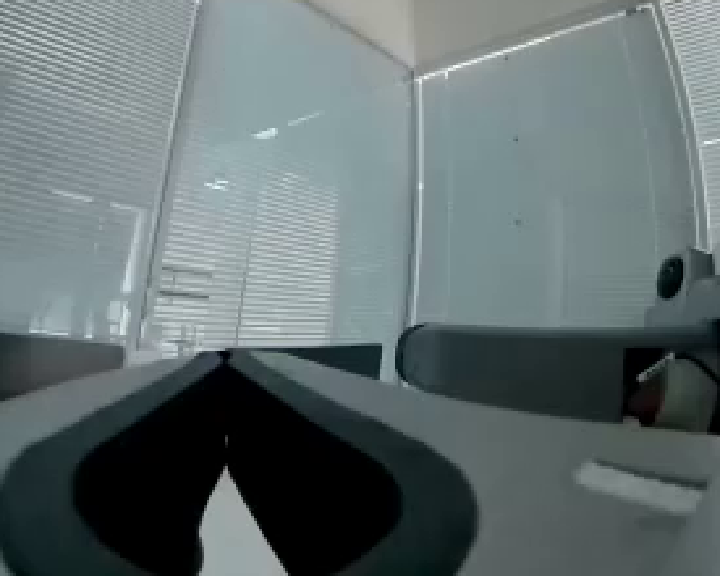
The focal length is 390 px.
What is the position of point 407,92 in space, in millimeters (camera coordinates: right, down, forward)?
(271, -920, 1818)

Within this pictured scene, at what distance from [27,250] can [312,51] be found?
3.984 feet

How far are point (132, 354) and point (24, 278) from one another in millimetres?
343

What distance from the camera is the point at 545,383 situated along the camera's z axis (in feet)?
0.407

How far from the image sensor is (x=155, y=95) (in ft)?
2.903

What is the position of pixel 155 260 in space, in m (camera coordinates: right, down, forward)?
(-0.534, -0.052, 0.965)

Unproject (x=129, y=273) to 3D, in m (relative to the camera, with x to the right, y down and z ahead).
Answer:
(-0.579, -0.011, 0.911)

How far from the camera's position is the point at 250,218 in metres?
1.186

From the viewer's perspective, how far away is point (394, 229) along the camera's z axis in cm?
177.3

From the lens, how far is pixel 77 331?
0.827 metres

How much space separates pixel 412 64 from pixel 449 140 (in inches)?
17.82

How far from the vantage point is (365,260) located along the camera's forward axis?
1639 millimetres

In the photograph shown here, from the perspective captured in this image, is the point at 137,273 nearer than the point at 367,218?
Yes

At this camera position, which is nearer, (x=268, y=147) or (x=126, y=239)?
(x=126, y=239)

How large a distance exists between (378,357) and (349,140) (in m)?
0.835

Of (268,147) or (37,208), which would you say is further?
(268,147)

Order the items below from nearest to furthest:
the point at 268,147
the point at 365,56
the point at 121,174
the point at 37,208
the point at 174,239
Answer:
the point at 37,208
the point at 121,174
the point at 174,239
the point at 268,147
the point at 365,56

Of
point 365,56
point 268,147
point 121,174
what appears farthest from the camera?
point 365,56

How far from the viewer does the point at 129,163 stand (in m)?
0.863

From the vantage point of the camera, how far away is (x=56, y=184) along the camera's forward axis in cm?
72.7

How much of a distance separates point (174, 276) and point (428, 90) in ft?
4.930

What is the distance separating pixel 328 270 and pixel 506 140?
0.923 m

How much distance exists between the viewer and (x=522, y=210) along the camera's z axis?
1609 millimetres
